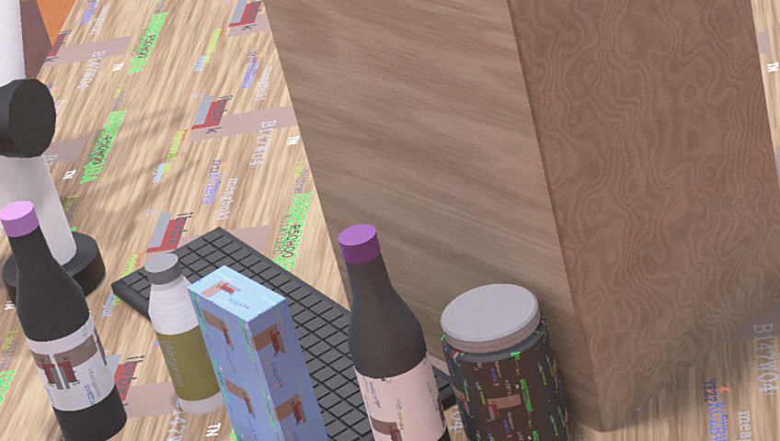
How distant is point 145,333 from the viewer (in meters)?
2.007

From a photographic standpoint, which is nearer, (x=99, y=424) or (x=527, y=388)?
(x=527, y=388)

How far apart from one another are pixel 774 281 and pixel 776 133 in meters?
0.292

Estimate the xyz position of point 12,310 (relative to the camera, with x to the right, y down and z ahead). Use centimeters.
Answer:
(-38.0, 9.0, 210.4)

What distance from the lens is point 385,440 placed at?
1683mm

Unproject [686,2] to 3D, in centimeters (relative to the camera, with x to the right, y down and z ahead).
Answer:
(23.3, -17.1, 164.1)

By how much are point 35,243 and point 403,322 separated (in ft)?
1.145

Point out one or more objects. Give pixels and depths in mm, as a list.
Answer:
- bottle [62,334]: 1807 mm

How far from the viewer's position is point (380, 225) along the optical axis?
5.965ft

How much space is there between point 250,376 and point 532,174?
285 mm

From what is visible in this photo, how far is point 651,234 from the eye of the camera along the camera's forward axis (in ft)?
5.529

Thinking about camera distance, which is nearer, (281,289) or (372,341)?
(372,341)

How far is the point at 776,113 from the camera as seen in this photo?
2.096m

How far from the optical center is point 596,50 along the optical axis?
1.587 meters

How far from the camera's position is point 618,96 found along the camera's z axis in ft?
5.305

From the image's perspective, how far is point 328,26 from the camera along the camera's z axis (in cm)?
171.9

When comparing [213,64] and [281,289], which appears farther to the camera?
[213,64]

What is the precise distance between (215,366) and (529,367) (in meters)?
0.269
